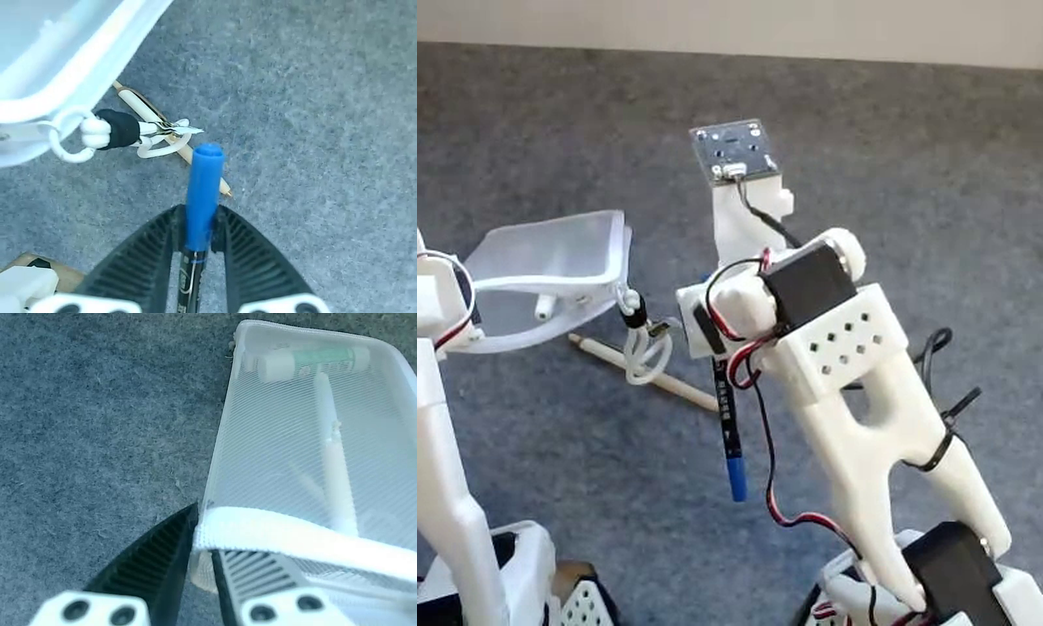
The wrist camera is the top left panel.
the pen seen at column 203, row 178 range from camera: 4.7 in.
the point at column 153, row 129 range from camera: 7.0 in.
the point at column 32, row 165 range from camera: 11.1 in.
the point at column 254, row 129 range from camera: 10.2 in.
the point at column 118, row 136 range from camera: 5.5 in.
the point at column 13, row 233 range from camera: 11.3 in.
